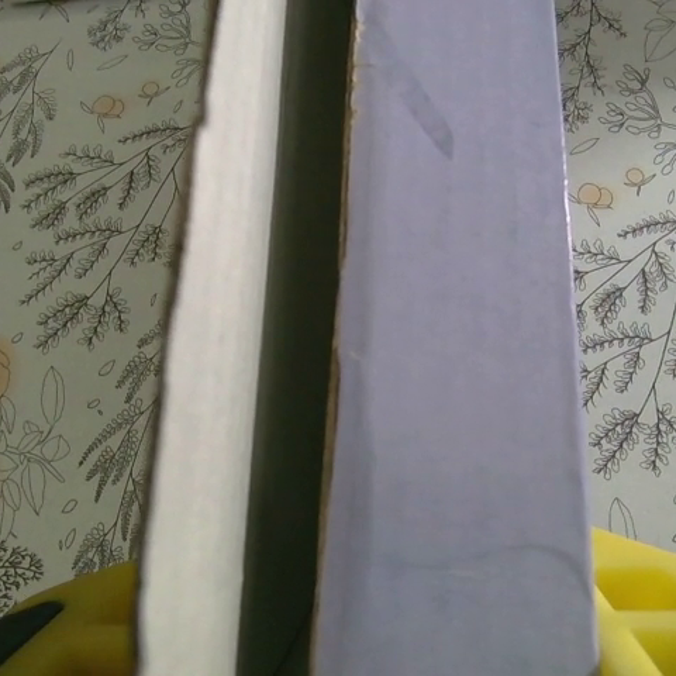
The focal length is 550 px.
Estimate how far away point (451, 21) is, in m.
0.069
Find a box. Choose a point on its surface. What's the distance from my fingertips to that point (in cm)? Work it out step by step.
Where the fingertips would meet: at (401, 539), depth ≈ 9.4 cm
Box: at (457, 352), depth ≈ 6.0 cm
Forward = object depth - fingertip depth = 6.0 - 9.4 = -3.4 cm
Right of the fingertips ≈ 0.5 cm
Down from the fingertips ≈ -3.3 cm
Total distance = √(forward² + right² + down²) = √((-3.4)² + 0.5² + (-3.3)²) = 4.8 cm
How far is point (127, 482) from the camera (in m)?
0.184
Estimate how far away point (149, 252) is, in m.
0.208
